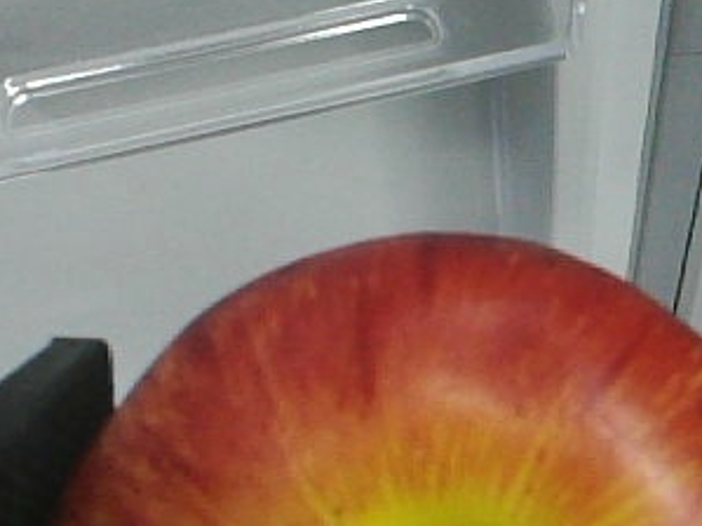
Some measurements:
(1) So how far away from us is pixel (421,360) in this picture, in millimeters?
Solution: About 97mm from the camera.
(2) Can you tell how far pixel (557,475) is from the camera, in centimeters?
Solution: I'd estimate 9.3cm.
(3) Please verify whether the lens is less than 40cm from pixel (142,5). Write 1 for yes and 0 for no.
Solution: 1
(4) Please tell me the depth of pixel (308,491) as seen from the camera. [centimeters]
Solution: 9.3cm or so.
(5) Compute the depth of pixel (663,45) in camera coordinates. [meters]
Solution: 0.361m from the camera.
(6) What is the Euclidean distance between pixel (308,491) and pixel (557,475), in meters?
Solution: I get 0.019m.
